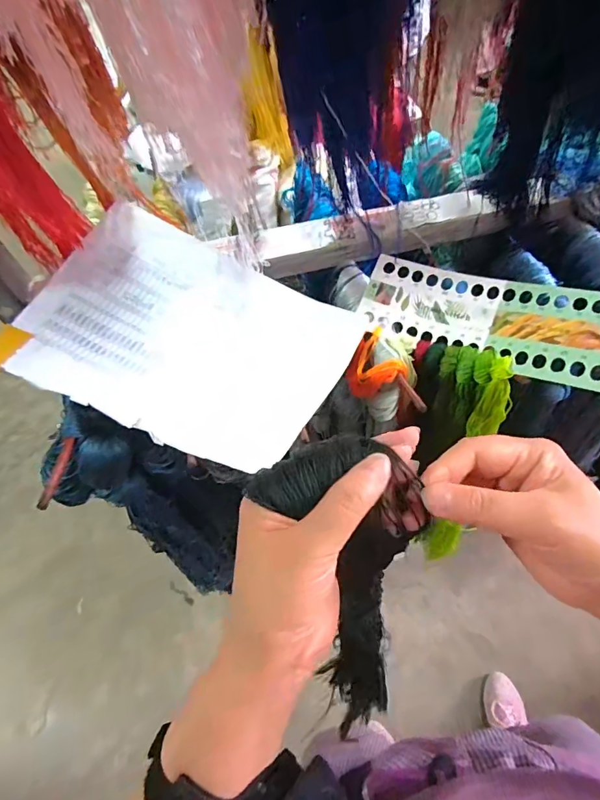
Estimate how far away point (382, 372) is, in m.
0.440
